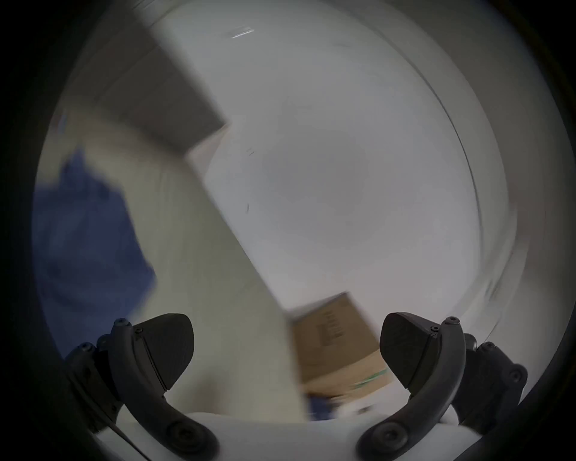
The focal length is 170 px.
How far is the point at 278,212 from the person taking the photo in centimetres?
112.7

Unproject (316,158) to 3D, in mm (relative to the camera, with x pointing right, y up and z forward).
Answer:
(191, 501, 1092)

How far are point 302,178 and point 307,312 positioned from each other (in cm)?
101.1

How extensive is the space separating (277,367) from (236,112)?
5.171 feet

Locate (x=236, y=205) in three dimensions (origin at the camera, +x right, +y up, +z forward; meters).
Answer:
(-0.344, 0.170, 1.095)

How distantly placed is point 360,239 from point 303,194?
536 mm

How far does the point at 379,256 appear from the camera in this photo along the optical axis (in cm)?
123.3

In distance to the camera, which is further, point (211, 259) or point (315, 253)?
point (315, 253)

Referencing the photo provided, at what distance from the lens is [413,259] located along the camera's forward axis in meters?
1.270

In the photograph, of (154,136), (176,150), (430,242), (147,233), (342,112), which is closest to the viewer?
(147,233)

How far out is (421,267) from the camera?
4.244 ft

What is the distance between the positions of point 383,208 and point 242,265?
1.090 meters

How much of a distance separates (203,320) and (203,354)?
4.03 inches

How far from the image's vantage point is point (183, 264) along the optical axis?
17.59 inches

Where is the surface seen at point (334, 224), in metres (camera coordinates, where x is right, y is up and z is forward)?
(0.321, 0.046, 1.167)

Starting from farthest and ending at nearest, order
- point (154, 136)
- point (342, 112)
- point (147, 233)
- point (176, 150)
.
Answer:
point (342, 112), point (176, 150), point (154, 136), point (147, 233)

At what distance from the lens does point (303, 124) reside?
1.050 m

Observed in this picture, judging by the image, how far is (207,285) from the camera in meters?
0.518

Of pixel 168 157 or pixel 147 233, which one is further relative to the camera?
pixel 168 157

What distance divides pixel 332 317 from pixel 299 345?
298mm

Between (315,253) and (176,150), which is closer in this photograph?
(176,150)

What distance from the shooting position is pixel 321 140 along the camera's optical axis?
3.529ft

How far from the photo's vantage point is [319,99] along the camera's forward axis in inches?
40.41
